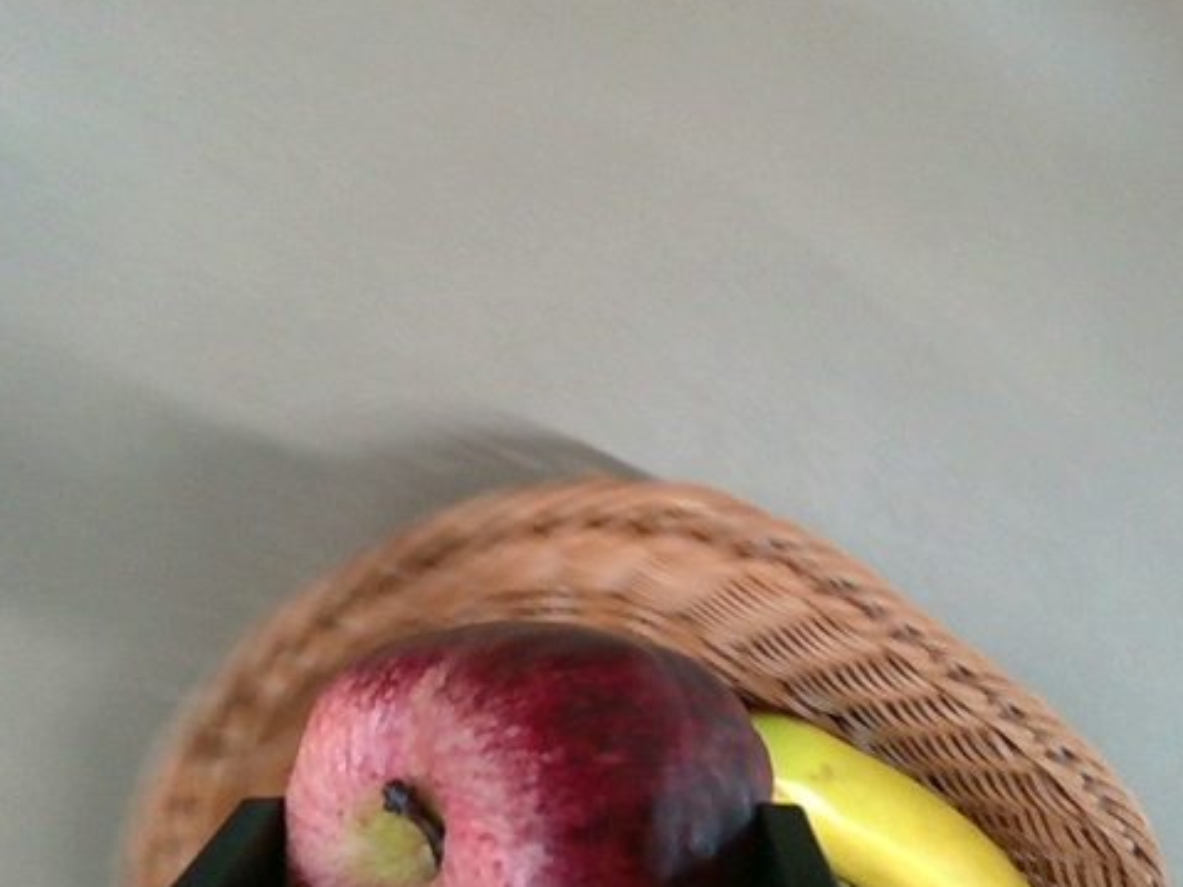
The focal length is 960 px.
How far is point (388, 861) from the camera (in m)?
0.125
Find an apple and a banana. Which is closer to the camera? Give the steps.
Apple: pixel (519, 796), depth ≈ 11.7 cm
Banana: pixel (895, 838), depth ≈ 28.7 cm
Comparison: 11.7 < 28.7
Closer to the camera: apple
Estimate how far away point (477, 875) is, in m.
0.116
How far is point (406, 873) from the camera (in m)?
0.124
